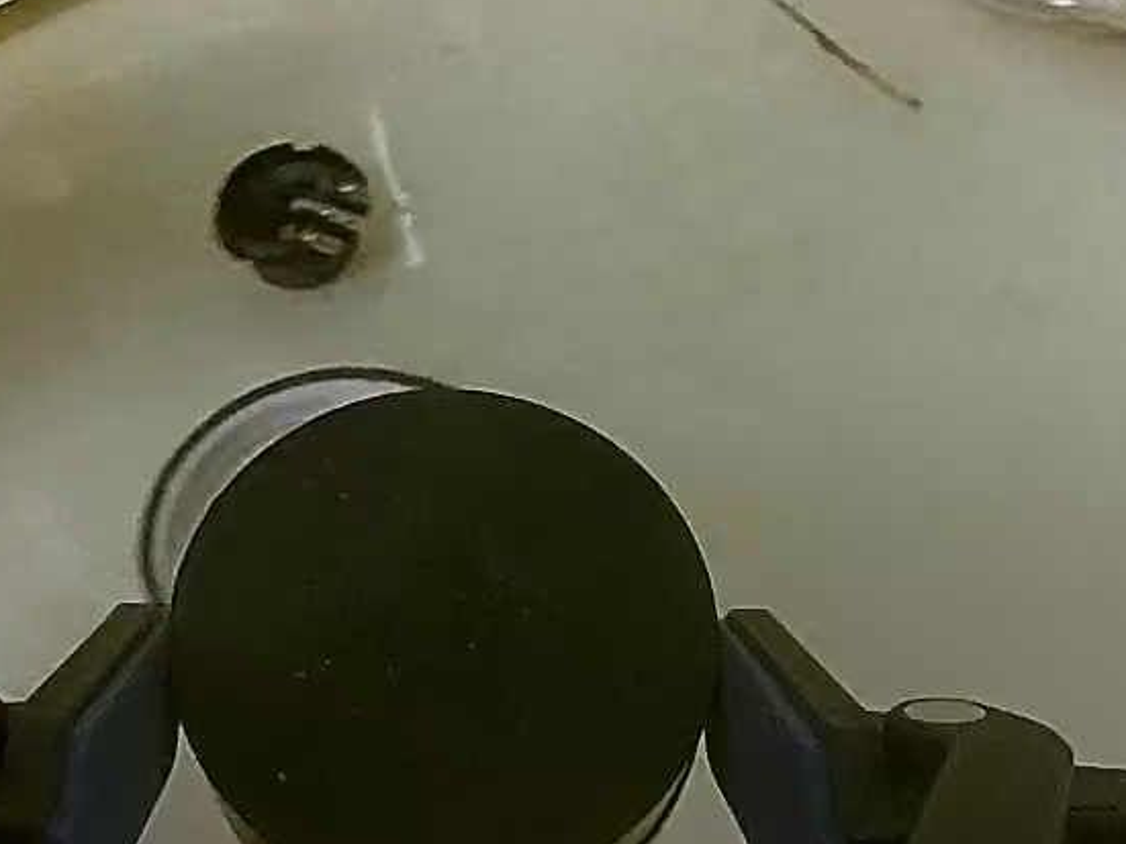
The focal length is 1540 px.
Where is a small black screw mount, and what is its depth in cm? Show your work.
Pixel: (293, 213)
Edges: (275, 287), (309, 144)
Apparent size = √((309 − 275)² + (287 − 144)²) = 147 px
True size ≈ 3.8 cm
Depth = focal length × true size ÷ apparent size = 1540 × 3.8 ÷ 147 = 39.8 cm
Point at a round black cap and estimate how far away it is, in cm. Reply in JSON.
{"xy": [440, 665], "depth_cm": 12.5}
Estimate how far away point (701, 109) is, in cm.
41.9
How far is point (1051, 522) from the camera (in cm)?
31.8
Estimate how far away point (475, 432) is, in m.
0.14
